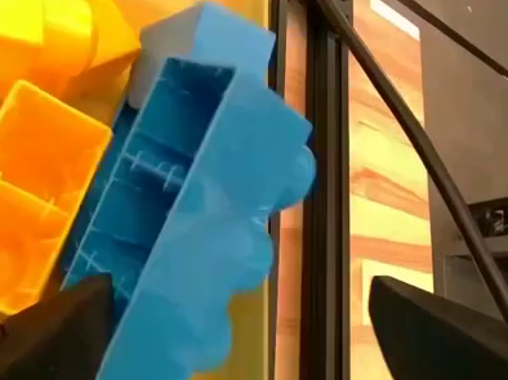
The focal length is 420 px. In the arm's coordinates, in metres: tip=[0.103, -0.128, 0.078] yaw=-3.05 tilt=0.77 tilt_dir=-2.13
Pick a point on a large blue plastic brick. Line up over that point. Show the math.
Large blue plastic brick: pixel (192, 231)
Spot straight below the gripper: (242, 293)
Gap right in the picture: about -0.018 m
Gap up in the picture: about 0.014 m
Picture right, in the arm's axes = (cos(yaw), sin(yaw)) = (cos(-3.05), sin(-3.05)) = (-0.996, -0.091)
Picture up, in the arm's axes = (-sin(yaw), cos(yaw)) = (0.091, -0.996)
Move = gap right * picture right + gap up * picture up = -0.018 * (-0.996, -0.091) + 0.014 * (0.091, -0.996) = (0.019, -0.012) m
Goal = tip + move = (0.103, -0.128) + (0.019, -0.012) = (0.122, -0.140) m
Length of the move = sqrt(0.019^2 + (-0.012)^2) = 0.022 m
Lined up before moving (within 0.02 m)? 0.022 >= 0.02, so no
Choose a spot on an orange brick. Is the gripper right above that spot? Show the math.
Orange brick: pixel (12, 197)
Spot straight below the gripper: (242, 293)
Gap right in the picture: about -0.055 m
Gap up in the picture: about 0.027 m
Picture right, in the arm's axes = (cos(yaw), sin(yaw)) = (cos(-3.05), sin(-3.05)) = (-0.996, -0.091)
Picture up, in the arm's axes = (-sin(yaw), cos(yaw)) = (0.091, -0.996)
Move = gap right * picture right + gap up * picture up = -0.055 * (-0.996, -0.091) + 0.027 * (0.091, -0.996) = (0.057, -0.022) m
Goal = tip + move = (0.103, -0.128) + (0.057, -0.022) = (0.160, -0.150) m
Length of the move = sqrt(0.057^2 + (-0.022)^2) = 0.061 m
Lined up (within 0.02 m)? 0.061 >= 0.02, so no
